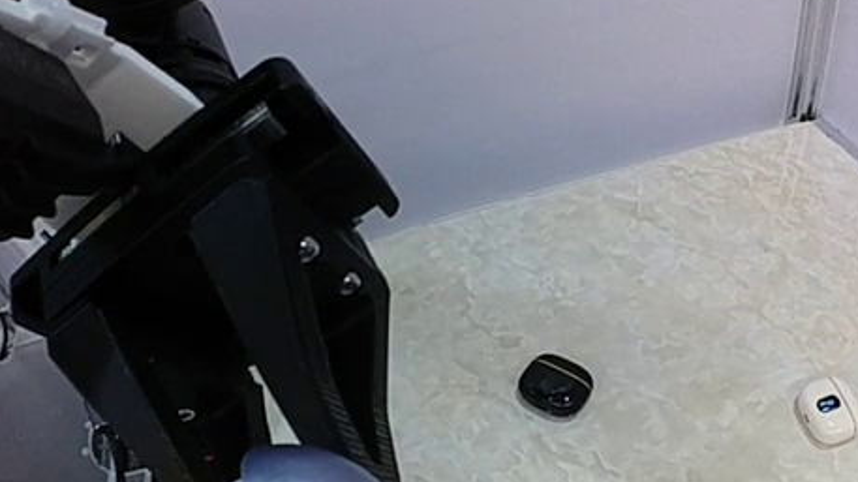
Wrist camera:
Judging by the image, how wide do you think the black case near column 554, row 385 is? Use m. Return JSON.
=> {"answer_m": 0.053}
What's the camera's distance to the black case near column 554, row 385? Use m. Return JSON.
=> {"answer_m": 0.466}
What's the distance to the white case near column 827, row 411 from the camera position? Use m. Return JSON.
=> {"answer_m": 0.404}
